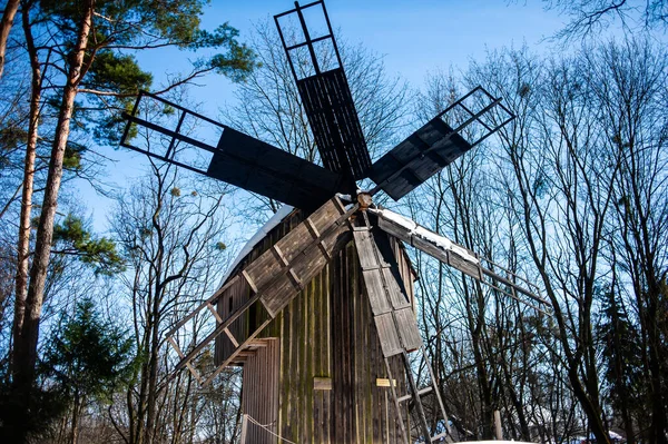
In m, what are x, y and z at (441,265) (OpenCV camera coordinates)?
(3.54, 1.43, 18.70)

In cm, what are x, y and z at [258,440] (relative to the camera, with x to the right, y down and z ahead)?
(-131, 381, 991)

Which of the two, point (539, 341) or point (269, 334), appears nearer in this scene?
point (269, 334)

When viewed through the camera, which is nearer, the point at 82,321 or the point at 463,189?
the point at 82,321

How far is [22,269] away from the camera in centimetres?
1141

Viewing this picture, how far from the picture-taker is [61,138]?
1127 centimetres

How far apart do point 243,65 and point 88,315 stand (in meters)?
6.94

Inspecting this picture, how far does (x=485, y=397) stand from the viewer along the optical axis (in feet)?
54.9

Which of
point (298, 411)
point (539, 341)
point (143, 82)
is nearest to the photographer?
point (298, 411)

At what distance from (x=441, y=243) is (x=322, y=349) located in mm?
2795

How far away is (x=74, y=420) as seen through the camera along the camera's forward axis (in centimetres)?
1853

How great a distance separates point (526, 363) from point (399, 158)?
9.52 meters

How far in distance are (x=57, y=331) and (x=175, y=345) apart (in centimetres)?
820

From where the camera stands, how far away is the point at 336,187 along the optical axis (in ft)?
33.3

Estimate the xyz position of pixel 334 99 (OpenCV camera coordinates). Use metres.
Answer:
(0.01, -2.22, 10.29)

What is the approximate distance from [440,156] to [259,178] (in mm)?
3366

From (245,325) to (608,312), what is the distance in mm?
11348

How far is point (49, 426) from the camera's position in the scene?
10461 millimetres

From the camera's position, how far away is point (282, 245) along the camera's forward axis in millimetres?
9078

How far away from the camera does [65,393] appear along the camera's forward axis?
11516 millimetres

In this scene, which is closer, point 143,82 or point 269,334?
point 269,334

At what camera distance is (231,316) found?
28.2ft

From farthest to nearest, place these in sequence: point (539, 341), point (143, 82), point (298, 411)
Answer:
1. point (539, 341)
2. point (143, 82)
3. point (298, 411)
